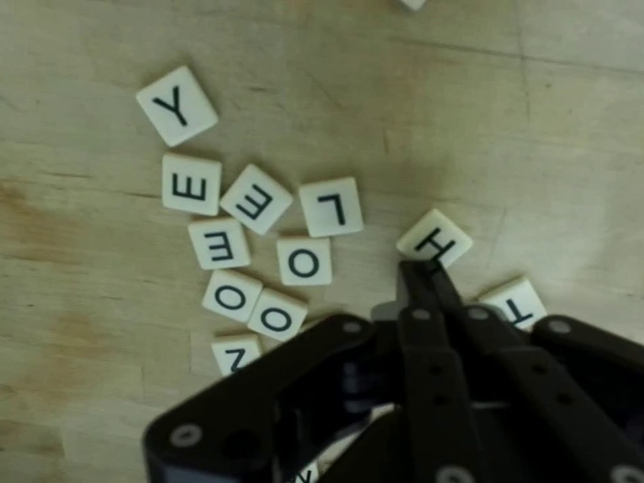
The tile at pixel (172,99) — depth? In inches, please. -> About 5.8 inches.
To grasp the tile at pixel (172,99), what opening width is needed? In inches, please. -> About 0.7 inches.
